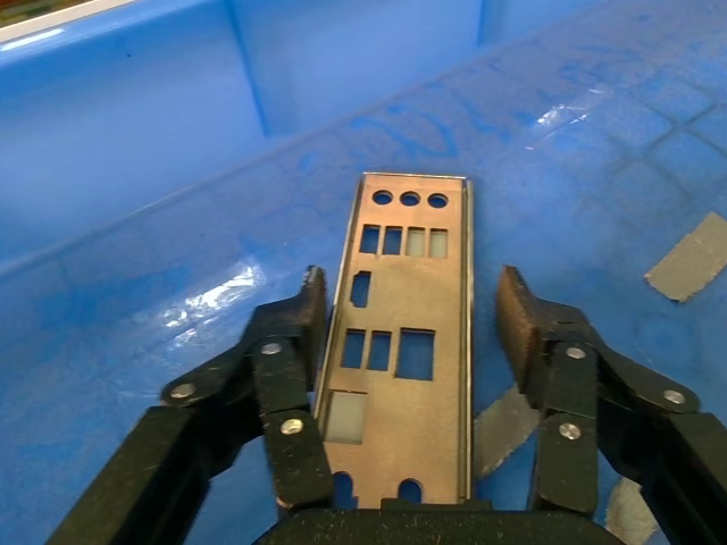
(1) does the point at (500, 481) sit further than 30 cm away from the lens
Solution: No.
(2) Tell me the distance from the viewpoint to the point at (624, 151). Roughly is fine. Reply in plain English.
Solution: Seen from the camera, the point at (624, 151) lies at a depth of 22 cm.
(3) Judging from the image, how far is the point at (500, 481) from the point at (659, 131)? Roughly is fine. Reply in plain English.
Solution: A string stretched from the point at (500, 481) to the point at (659, 131) would measure 18 cm.
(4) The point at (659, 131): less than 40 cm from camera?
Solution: Yes.
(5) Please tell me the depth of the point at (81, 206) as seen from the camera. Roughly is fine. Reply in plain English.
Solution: The estimated depth of the point at (81, 206) from the camera is 20 cm.
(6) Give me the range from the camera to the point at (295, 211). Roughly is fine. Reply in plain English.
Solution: As far as I can tell, the point at (295, 211) is 21 cm from the camera.
